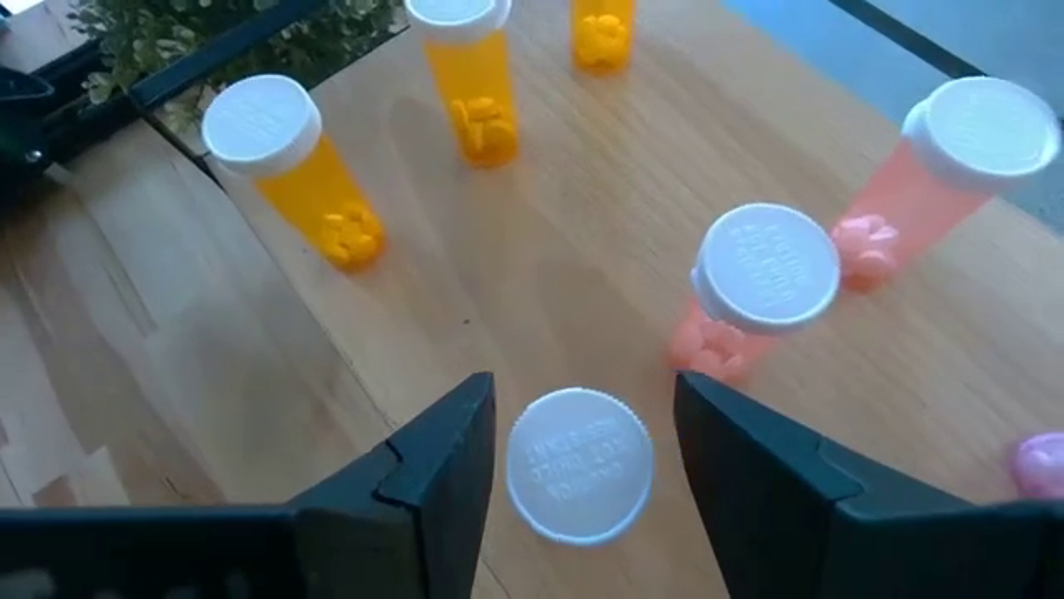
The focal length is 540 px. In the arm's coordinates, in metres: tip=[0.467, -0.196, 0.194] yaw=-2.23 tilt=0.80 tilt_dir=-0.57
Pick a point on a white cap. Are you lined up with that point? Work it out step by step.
White cap: pixel (582, 450)
Where the gripper would land if lowered vertically: (595, 391)
Gap right in the image ≈ -0.002 m
Gap up in the image ≈ -0.013 m
Image right, in the arm's axes = (cos(yaw), sin(yaw)) = (cos(-2.23), sin(-2.23)) = (-0.612, -0.790)
Image up, in the arm's axes = (-sin(yaw), cos(yaw)) = (0.790, -0.612)
Move = gap right × image right + gap up × image up = -0.002 × (-0.612, -0.790) + (-0.013) × (0.790, -0.612) = (-0.009, 0.010) m
New position = tip + move = (0.467, -0.196) + (-0.009, 0.010) = (0.458, -0.186) m
Length of the move = √((-0.009)² + 0.010²) = 0.013 m
Lined up (within 0.02 m)? 0.013 < 0.02, so yes
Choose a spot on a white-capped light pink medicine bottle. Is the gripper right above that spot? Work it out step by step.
White-capped light pink medicine bottle: pixel (981, 132)
Where the gripper would land if lowered vertically: (595, 391)
Gap right in the image ≈ 0.083 m
Gap up in the image ≈ 0.049 m
Image right, in the arm's axes = (cos(yaw), sin(yaw)) = (cos(-2.23), sin(-2.23)) = (-0.612, -0.790)
Image up, in the arm's axes = (-sin(yaw), cos(yaw)) = (0.790, -0.612)
Move = gap right × image right + gap up × image up = 0.083 × (-0.612, -0.790) + 0.049 × (0.790, -0.612) = (-0.012, -0.096) m
New position = tip + move = (0.467, -0.196) + (-0.012, -0.096) = (0.455, -0.292) m
Length of the move = √((-0.012)² + (-0.096)²) = 0.097 m
Lined up (within 0.02 m)? 0.097 ≥ 0.02, so no
